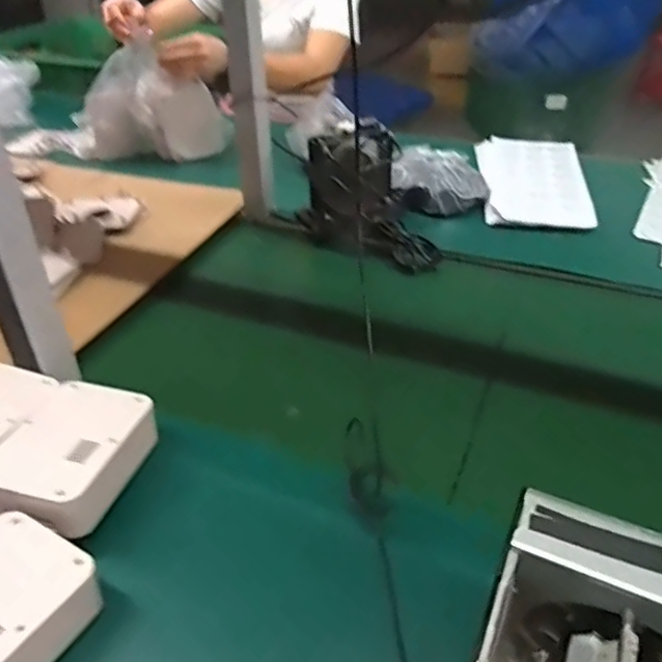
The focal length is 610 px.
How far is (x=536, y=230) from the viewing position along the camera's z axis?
2.841 ft

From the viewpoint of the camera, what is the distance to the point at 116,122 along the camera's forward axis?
1.08 meters

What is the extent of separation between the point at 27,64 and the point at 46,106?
101 mm

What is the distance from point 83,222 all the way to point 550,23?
2.35 m

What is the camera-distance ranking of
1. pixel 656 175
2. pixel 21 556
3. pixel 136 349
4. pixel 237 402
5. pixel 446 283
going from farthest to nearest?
pixel 656 175 → pixel 446 283 → pixel 136 349 → pixel 237 402 → pixel 21 556

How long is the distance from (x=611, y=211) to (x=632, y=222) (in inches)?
1.49

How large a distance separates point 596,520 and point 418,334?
0.39 meters

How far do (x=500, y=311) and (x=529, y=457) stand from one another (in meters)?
0.23

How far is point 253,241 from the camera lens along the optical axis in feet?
2.95

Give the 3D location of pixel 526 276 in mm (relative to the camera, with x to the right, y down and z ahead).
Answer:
(256, -72, 803)

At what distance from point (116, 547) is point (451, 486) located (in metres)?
0.28

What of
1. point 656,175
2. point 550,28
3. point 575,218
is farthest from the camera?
point 550,28

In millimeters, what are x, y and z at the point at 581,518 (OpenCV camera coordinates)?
(132, 98, 332)

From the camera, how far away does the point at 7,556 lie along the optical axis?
0.44 m

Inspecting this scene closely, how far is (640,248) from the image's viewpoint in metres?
0.82

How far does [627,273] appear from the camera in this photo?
78.6 cm

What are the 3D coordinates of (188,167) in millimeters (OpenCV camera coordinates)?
(-261, -300, 1100)

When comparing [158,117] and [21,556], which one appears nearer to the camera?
[21,556]

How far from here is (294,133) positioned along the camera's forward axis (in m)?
1.10

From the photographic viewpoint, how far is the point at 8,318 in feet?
1.83

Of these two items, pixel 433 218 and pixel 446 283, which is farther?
pixel 433 218

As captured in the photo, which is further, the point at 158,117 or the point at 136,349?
the point at 158,117

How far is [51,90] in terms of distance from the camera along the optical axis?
4.679 feet
